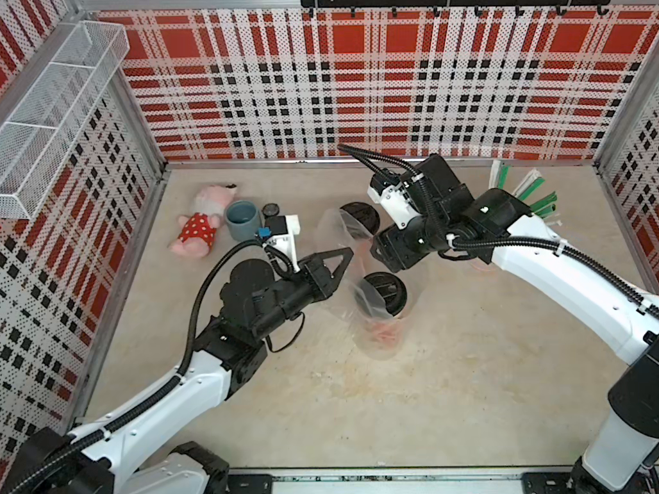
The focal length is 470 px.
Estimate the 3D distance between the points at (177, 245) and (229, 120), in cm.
35.0
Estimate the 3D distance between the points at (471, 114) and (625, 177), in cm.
42.0
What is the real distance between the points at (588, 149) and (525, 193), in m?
0.423
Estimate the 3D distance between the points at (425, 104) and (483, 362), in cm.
61.8
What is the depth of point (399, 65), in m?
1.069
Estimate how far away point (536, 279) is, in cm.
52.3
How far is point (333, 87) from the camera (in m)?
1.115
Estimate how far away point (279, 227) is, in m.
0.713
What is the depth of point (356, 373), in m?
0.893
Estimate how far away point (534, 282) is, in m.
0.532
